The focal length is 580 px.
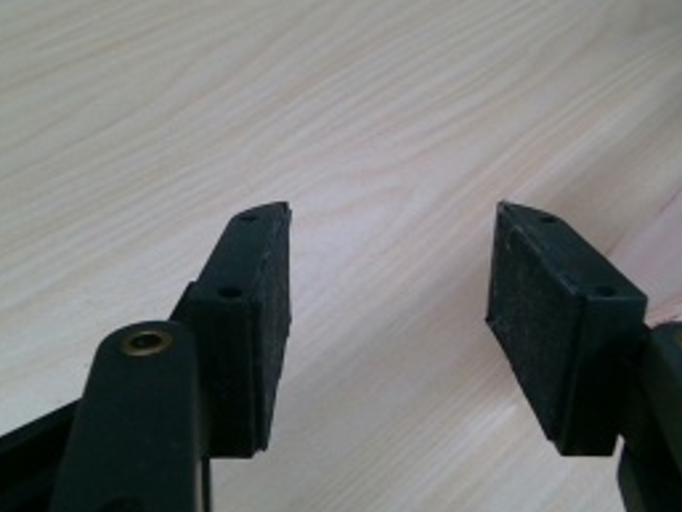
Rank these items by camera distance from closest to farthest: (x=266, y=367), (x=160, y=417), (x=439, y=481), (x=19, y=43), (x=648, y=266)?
(x=160, y=417)
(x=266, y=367)
(x=648, y=266)
(x=439, y=481)
(x=19, y=43)

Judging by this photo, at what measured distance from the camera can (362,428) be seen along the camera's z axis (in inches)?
8.33

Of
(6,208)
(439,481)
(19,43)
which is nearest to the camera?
(439,481)

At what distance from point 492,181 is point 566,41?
12.8 centimetres

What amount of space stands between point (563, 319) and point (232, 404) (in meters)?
0.049

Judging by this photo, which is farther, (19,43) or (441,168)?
(19,43)

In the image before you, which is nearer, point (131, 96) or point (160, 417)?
point (160, 417)

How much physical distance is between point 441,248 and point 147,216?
0.425ft

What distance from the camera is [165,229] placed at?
0.818 feet

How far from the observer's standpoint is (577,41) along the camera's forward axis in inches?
13.46

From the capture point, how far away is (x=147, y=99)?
11.30 inches

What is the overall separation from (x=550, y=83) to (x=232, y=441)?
11.66 inches

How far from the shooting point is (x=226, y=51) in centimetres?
31.0

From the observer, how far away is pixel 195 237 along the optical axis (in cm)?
24.8

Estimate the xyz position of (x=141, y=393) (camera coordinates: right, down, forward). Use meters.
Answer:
(-0.023, 0.016, 0.066)

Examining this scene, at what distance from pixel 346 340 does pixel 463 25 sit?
21.5 cm

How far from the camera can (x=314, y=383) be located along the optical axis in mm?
219

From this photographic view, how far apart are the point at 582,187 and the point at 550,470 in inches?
5.55

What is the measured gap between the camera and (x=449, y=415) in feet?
0.711

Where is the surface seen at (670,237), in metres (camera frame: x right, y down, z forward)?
(0.088, -0.005, 0.152)

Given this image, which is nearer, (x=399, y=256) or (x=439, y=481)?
(x=439, y=481)

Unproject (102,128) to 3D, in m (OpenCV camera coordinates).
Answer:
(-0.113, -0.060, 0.275)

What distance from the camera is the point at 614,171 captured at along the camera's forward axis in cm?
28.9
